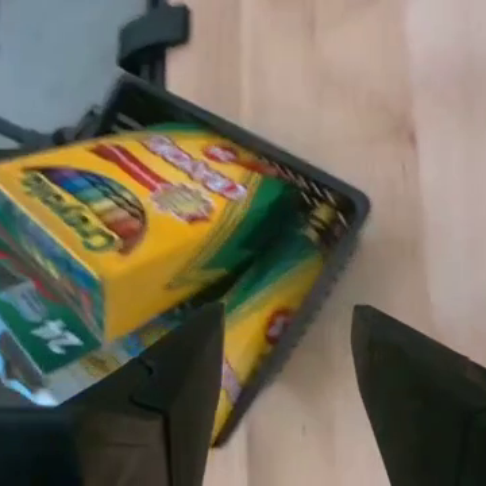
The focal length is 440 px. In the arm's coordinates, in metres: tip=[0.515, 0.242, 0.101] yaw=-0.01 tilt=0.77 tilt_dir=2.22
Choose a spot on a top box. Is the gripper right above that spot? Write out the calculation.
Top box: at (116, 223)
Where the gripper would land: (395, 331)
Offset right in the picture ≈ -0.059 m
Offset up in the picture ≈ 0.032 m
Picture right, in the arm's axes = (cos(yaw), sin(yaw)) = (cos(-0.01), sin(-0.01)) = (1.000, -0.010)
Picture up, in the arm's axes = (-sin(yaw), cos(yaw)) = (0.010, 1.000)
Move = offset right × picture right + offset up × picture up = -0.059 × (1.000, -0.010) + 0.032 × (0.010, 1.000) = (-0.059, 0.033) m
Target = tip + move = (0.515, 0.242) + (-0.059, 0.033) = (0.456, 0.275) m
Length of the move = √((-0.059)² + 0.033²) = 0.068 m
Lined up (within 0.02 m)? 0.068 ≥ 0.02, so no
